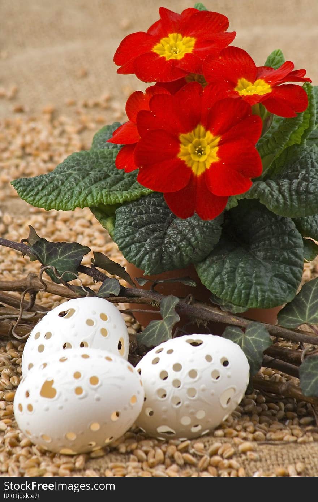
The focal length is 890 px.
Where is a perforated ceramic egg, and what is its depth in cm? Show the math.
Location: (78, 400)
Edges: (15, 416), (141, 384)
Apparent size = sqrt((141 - 15)^2 + (416 - 384)^2) = 130 px
Real size ≈ 5.1 cm
Distance = focal length * real size / apparent size = 890 * 5.1 / 130 = 34.9 cm
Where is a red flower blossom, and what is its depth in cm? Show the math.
Location: (198, 149)
Edges: (192, 83), (203, 218)
Apparent size = sqrt((203 - 192)^2 + (218 - 83)^2) = 135 px
Real size ≈ 6.0 cm
Distance = focal length * real size / apparent size = 890 * 6.0 / 135 = 39.6 cm
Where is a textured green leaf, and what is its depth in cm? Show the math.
Location: (82, 183)
Edges: (15, 189), (135, 177)
Apparent size = sqrt((135 - 15)^2 + (189 - 177)^2) = 121 px
Real size ≈ 5.9 cm
Distance = focal length * real size / apparent size = 890 * 5.9 / 121 = 43.4 cm
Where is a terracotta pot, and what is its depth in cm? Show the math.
Location: (183, 293)
Edges: (127, 272), (275, 320)
Apparent size = sqrt((275 - 127)^2 + (320 - 272)^2) = 156 px
Real size ≈ 7.6 cm
Distance = focal length * real size / apparent size = 890 * 7.6 / 156 = 43.4 cm
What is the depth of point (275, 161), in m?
0.421
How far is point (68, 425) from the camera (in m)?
0.344
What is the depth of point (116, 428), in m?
0.350
